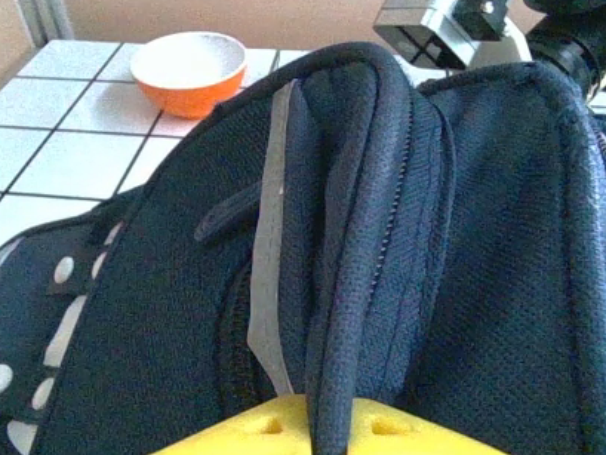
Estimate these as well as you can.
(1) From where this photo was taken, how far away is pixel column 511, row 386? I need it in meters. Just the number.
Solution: 0.098
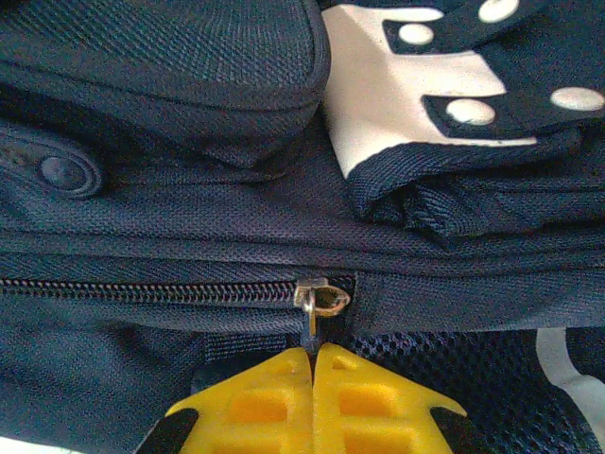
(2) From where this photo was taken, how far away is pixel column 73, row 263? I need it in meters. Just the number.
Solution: 0.093
